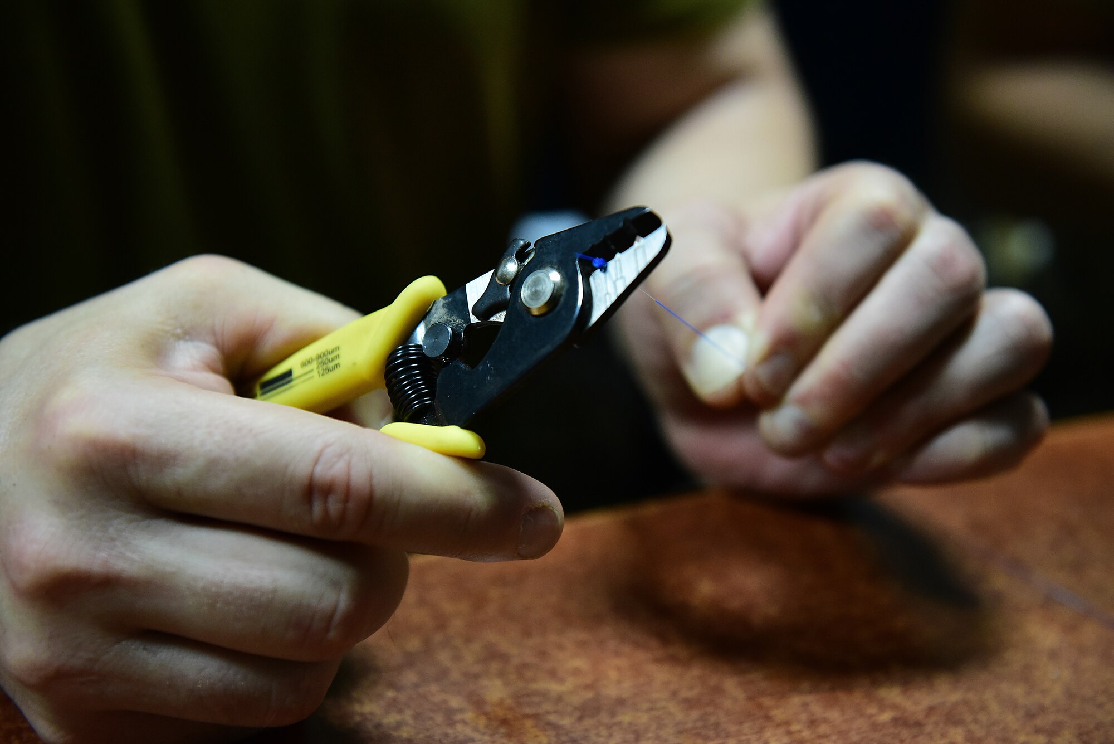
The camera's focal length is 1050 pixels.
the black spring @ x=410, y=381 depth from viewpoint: 0.217 metres
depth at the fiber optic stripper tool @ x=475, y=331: 0.225 metres
